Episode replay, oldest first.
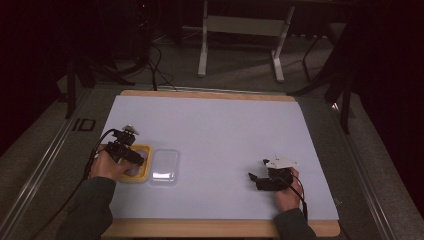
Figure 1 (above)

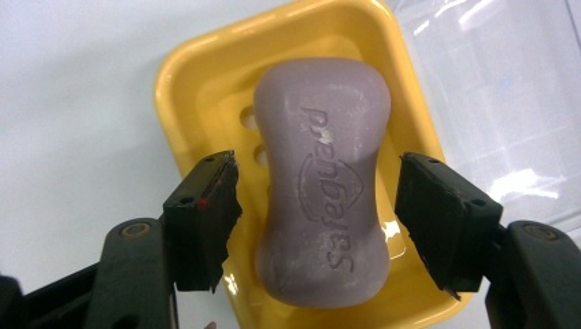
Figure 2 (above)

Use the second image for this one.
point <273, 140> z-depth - 10 cm
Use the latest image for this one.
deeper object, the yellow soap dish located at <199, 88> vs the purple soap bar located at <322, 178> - the yellow soap dish
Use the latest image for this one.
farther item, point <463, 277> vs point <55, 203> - point <55, 203>
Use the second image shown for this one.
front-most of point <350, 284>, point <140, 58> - point <350, 284>
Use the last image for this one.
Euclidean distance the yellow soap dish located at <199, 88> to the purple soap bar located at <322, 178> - 7 cm
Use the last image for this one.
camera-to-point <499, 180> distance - 14 cm
